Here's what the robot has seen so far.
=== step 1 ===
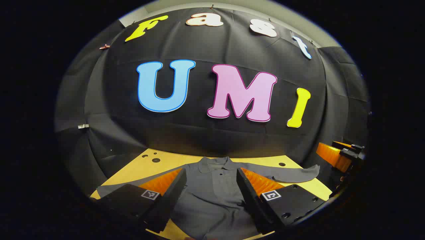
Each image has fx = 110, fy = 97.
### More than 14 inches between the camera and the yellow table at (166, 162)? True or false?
true

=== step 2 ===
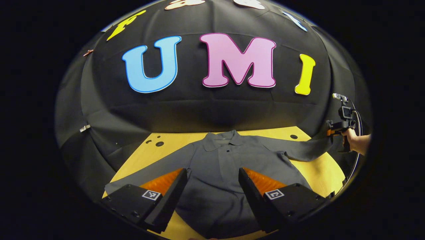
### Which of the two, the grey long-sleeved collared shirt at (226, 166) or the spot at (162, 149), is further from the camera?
the spot at (162, 149)

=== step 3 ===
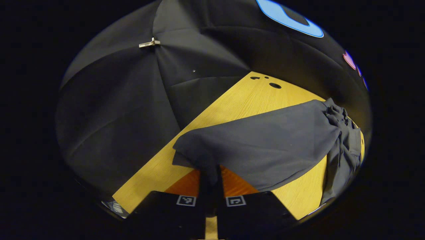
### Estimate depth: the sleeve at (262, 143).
6.5 inches

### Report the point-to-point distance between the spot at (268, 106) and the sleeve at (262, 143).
5.8 inches

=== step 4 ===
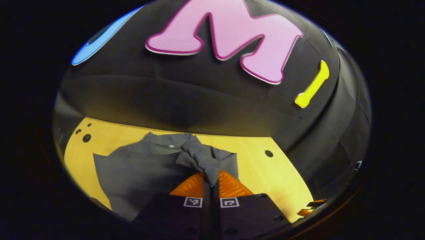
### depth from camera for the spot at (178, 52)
6.4 inches

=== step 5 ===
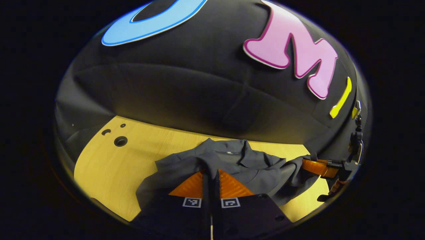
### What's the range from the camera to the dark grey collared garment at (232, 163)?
12.5 inches

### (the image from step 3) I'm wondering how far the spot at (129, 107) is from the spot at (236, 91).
17.4 inches

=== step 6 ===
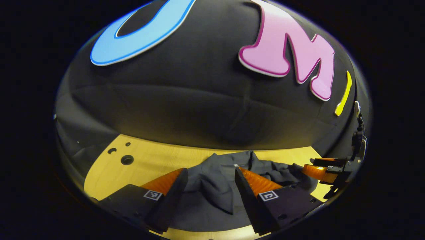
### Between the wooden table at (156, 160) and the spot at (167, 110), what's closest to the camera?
the spot at (167, 110)

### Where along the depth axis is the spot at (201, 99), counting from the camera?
8.7 inches

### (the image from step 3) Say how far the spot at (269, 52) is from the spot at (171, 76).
18.5 inches

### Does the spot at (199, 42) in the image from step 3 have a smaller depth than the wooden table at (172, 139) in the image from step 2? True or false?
true

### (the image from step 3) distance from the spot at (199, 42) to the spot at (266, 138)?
20.8 inches

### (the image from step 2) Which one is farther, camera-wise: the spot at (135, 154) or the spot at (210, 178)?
the spot at (135, 154)

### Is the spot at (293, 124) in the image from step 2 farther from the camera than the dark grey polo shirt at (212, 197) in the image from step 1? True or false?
true

